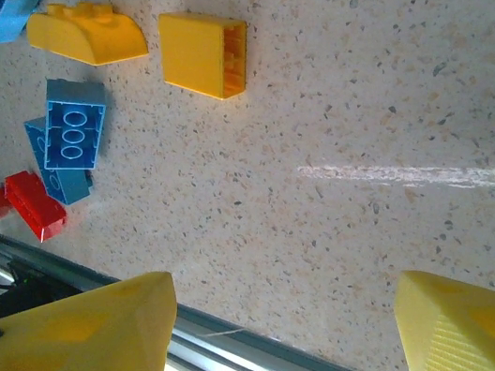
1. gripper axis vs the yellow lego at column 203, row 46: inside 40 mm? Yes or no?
No.
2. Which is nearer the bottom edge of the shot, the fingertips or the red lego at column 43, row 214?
The fingertips are nearer the bottom of the shot than the red lego at column 43, row 214.
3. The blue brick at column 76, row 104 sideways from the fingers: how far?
12.7 cm to the left or so.
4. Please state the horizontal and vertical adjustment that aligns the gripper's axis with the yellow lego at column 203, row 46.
Go 3.3 cm to the left and 4.4 cm up.
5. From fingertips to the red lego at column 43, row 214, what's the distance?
It measures 33.5 cm.
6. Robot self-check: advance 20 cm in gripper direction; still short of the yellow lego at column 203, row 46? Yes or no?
No.
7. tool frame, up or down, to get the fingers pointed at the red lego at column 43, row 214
In the tool frame, pointing straight at the red lego at column 43, row 214 requires the gripper to move down.
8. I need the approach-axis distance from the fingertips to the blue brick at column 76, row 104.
14.6 cm or so.
